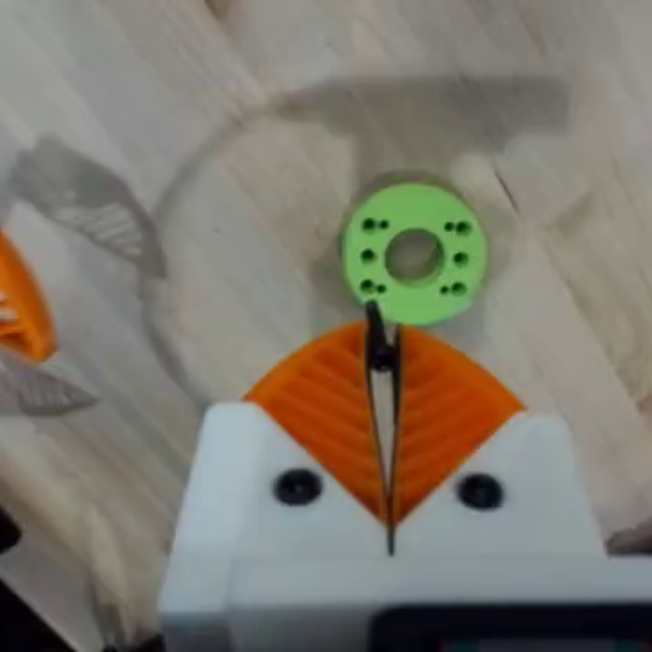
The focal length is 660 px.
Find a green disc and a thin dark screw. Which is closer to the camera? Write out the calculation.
Green disc: at (413, 256), depth ≈ 42.6 cm
Thin dark screw: at (377, 350), depth ≈ 18.6 cm
Compare the depths: 18.6 < 42.6
Closer: thin dark screw
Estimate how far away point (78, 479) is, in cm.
45.9
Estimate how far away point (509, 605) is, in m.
0.107
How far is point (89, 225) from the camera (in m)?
0.407
